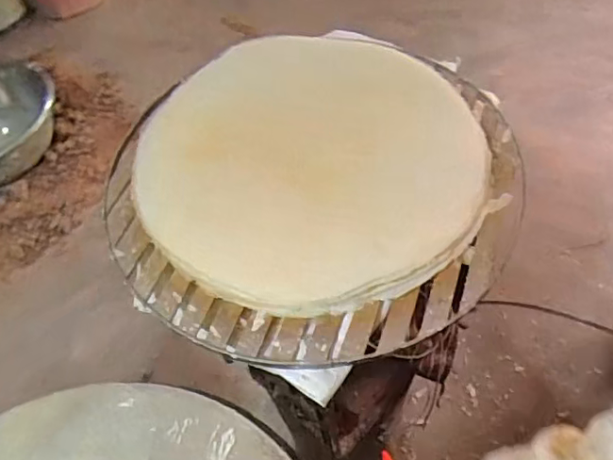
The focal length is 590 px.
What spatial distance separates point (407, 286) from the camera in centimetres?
57.5

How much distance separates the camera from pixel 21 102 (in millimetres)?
2131

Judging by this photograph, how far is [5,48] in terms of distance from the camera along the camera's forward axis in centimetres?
253.9

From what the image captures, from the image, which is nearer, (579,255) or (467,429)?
(467,429)

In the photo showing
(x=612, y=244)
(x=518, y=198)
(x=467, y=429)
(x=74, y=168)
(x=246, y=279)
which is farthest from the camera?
(x=74, y=168)

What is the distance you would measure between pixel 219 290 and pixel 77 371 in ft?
4.163

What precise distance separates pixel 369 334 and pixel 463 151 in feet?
0.854

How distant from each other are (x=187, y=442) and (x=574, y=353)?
1.182 m

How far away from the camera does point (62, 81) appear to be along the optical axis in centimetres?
222.0

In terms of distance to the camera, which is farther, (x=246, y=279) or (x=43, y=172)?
(x=43, y=172)

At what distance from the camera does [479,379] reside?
1417 mm

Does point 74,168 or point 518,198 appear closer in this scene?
point 518,198

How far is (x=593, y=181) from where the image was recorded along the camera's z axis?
1.813m

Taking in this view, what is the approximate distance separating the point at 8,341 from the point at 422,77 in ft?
4.454

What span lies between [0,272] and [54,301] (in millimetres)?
204

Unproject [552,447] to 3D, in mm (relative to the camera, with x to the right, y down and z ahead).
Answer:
(160, 142, 375)

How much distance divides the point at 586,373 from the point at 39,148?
179.9 centimetres

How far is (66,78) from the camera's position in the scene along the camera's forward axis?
2.221 m

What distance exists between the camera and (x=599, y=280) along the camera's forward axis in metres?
1.546

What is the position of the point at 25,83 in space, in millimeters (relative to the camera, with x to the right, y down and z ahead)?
(-947, -496, 2084)

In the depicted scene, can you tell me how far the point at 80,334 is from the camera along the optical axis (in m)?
1.635

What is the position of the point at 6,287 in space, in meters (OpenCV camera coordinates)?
(-0.846, 0.162, 1.726)

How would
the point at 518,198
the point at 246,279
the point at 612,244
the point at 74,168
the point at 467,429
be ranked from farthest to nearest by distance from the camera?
the point at 74,168
the point at 612,244
the point at 467,429
the point at 518,198
the point at 246,279
